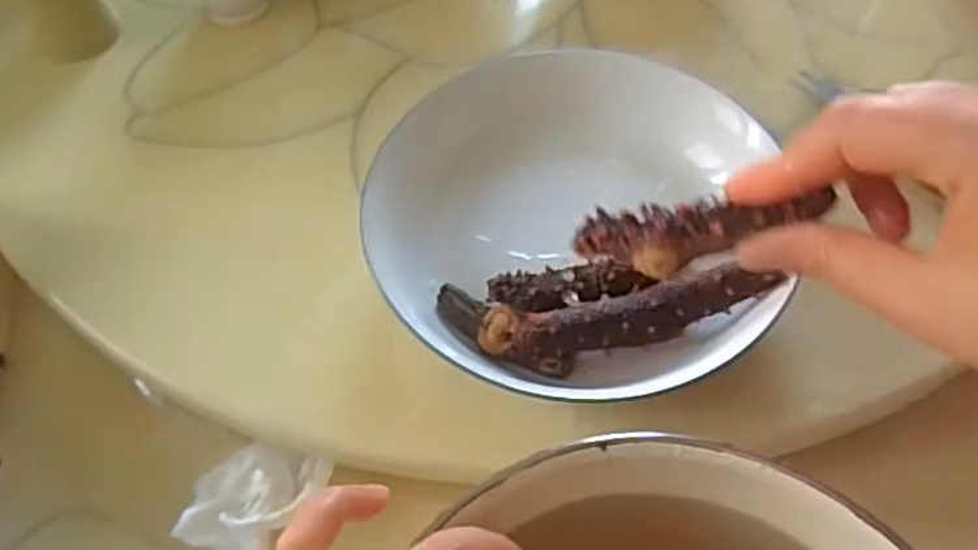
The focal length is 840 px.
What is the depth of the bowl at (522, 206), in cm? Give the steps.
Opposite edges: (375, 280), (795, 280)
Physical size ≈ 18.3 cm
Size in the image = 795 − 375 = 420 px
Depth = focal length × physical size ÷ size in the image = 840 × 18.3 ÷ 420 = 36.6 cm
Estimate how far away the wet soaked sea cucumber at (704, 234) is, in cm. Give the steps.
Opposite edges: (573, 235), (828, 211)
Physical size ≈ 8.2 cm
Size in the image = √((828 − 573)² + (235 − 211)²) = 256 px
Depth = focal length × physical size ÷ size in the image = 840 × 8.2 ÷ 256 = 26.9 cm
